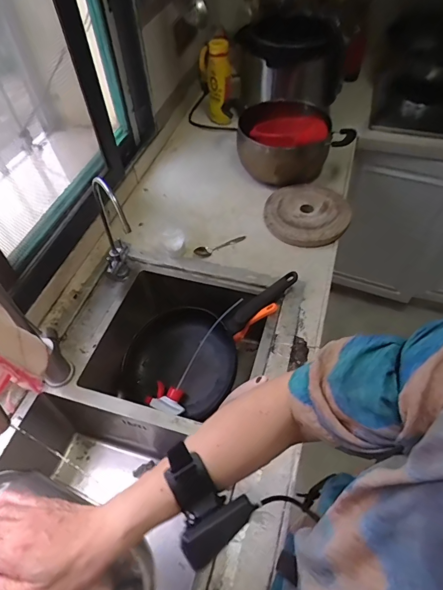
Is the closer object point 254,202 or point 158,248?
point 158,248

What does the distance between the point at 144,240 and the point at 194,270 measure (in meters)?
0.162

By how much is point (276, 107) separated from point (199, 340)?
755mm

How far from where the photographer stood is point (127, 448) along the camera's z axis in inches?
32.93

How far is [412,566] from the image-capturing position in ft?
0.787

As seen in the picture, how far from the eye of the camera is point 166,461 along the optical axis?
36.3 centimetres

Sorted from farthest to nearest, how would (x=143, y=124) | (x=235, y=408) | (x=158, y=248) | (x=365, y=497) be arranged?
(x=143, y=124) > (x=158, y=248) > (x=235, y=408) > (x=365, y=497)

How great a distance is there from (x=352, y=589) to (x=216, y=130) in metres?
1.273

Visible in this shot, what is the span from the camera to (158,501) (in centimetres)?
34.4

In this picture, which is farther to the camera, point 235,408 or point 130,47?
point 130,47

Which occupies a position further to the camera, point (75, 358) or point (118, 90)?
point (118, 90)

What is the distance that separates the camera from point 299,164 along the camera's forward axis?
1.050 m

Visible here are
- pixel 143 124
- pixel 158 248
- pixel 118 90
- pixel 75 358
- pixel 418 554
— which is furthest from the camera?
pixel 143 124

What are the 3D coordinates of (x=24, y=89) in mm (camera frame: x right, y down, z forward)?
(-582, -606, 1150)

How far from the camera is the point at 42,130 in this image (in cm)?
124.7

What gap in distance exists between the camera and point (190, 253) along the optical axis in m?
0.917

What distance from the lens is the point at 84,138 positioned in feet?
4.503

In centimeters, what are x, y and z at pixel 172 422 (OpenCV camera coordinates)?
(-8.4, 22.0, 67.3)

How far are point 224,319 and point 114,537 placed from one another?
1.888 feet

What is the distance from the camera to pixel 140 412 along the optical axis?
27.04 inches

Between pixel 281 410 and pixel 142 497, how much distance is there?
0.482ft

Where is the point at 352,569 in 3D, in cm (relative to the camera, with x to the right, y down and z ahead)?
(10.0, 21.0, 29.8)

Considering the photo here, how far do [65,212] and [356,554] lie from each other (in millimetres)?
800
